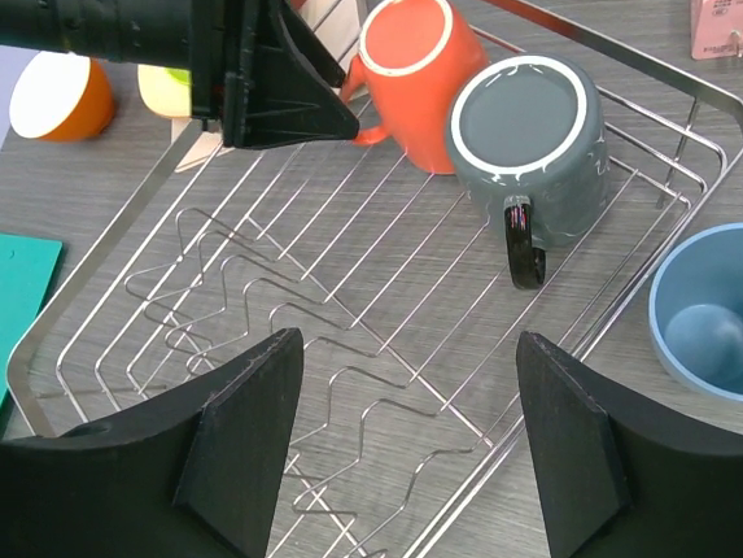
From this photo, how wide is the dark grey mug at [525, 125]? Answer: Maybe 77 mm.
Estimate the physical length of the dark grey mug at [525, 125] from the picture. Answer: Probably 116 mm.
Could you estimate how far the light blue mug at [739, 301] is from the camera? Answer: 292 mm.
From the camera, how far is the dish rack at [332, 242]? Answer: Approximately 420 mm.
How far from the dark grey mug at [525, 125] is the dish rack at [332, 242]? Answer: ~208 mm
